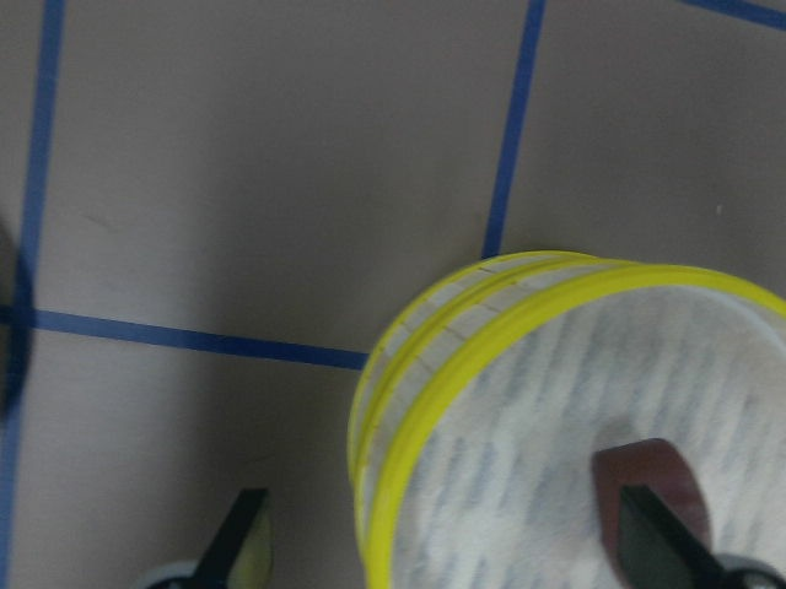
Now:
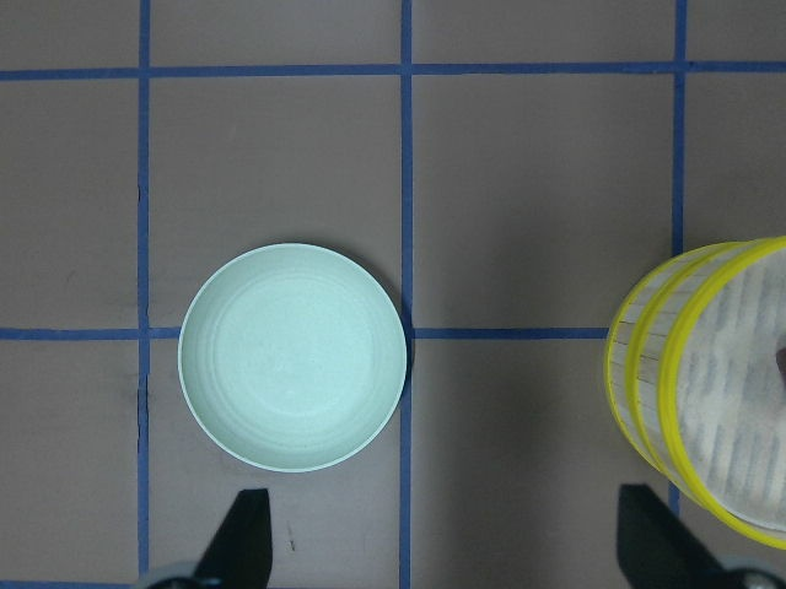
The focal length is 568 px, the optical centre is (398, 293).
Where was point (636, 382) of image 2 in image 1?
[363, 471]
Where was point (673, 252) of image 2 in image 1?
[484, 252]
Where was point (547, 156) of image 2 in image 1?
[312, 55]
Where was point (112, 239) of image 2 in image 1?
out of view
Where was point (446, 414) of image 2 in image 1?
[78, 460]
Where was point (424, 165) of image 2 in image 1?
[89, 22]
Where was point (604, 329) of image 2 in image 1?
[363, 355]
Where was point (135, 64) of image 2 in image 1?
out of view
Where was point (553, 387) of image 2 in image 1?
[265, 436]
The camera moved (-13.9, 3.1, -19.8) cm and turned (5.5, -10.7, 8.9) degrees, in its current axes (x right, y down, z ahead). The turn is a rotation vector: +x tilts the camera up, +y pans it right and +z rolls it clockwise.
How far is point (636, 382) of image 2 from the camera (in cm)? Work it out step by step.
Match in image 1: (363, 471)
Lens distortion: small
Without the rotation = (363, 471) rotated by (-5.5, 10.7, -8.9) degrees = (504, 530)
Shift in y = 530 - 382 = 148 px
Pixels from centre = 530 - 293 = 237 px
Depth = (focal length * move down - pixels from centre * move ahead) / shift = (568 * 3.1 - 237 * (-19.8)) / 148 = (1760.8 - (-4692.6)) / 148 = 6453.4 / 148 = 43.6 cm
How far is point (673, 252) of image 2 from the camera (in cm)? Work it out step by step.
Match in image 1: (484, 252)
Lens distortion: small
Without the rotation = (484, 252) rotated by (-5.5, 10.7, -8.9) degrees = (593, 284)
Shift in x = 593 - 673 = -80 px
Pixels from centre = 593 - 398 = 195 px
Depth = (focal length * move right - pixels from centre * move ahead) / shift = (568 * (-13.9) - 195 * (-19.8)) / (-80) = (-7895.2 - (-3861)) / (-80) = -4034.2 / (-80) = 50.4 cm
